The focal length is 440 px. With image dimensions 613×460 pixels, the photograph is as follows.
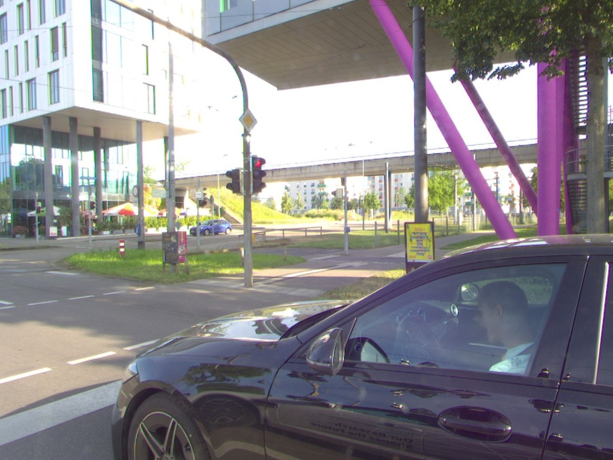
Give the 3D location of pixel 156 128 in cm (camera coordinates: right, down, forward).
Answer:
(-1553, -1018, 4678)

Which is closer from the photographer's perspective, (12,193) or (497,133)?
(497,133)

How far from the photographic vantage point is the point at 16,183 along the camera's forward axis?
45.8m

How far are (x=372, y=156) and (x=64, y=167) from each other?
32956mm

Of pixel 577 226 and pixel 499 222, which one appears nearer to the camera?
pixel 499 222

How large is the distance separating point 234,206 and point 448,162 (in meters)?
39.1

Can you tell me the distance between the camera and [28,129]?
1821 inches

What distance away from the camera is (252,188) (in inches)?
402

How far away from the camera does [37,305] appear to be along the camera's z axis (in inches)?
335

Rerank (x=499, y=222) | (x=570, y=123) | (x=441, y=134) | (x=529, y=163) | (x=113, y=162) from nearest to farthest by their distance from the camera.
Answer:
(x=499, y=222) → (x=441, y=134) → (x=570, y=123) → (x=529, y=163) → (x=113, y=162)

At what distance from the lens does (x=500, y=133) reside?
1171 inches

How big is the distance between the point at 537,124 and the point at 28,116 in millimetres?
43904

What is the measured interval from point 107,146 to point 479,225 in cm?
4227

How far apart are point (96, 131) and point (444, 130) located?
3881cm

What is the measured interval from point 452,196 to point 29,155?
5115cm

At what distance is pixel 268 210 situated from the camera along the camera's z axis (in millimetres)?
75952

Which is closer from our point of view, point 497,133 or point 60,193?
point 497,133

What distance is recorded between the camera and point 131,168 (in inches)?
2173

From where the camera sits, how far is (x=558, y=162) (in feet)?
60.5

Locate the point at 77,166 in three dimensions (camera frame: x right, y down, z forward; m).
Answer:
(-20.93, -5.68, 42.07)

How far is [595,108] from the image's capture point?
7071 mm

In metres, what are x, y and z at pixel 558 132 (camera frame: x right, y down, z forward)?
(11.41, -4.22, 18.80)

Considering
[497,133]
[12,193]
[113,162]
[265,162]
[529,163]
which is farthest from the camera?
[113,162]
